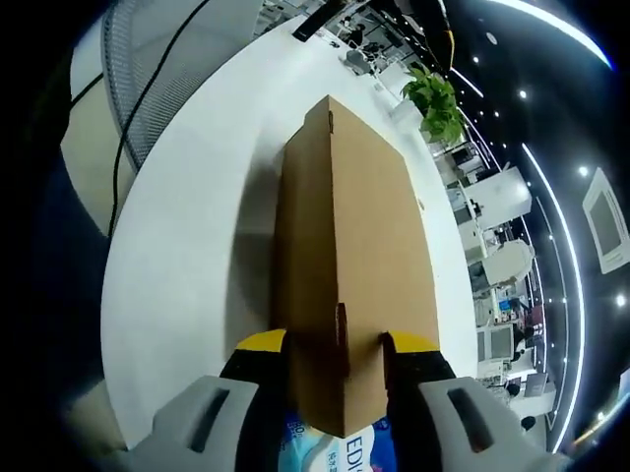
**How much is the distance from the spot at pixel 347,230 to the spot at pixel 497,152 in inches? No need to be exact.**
279 in

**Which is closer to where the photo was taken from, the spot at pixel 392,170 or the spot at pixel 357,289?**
the spot at pixel 357,289

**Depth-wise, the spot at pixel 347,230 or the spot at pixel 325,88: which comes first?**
the spot at pixel 347,230

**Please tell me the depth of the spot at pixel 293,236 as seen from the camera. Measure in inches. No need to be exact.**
6 in

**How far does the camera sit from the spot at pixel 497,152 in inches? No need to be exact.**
170 in

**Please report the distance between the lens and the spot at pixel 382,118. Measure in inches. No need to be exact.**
25 in

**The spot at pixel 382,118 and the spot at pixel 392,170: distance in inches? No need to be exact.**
23 in

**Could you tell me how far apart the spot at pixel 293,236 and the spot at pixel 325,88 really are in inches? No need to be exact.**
18 in

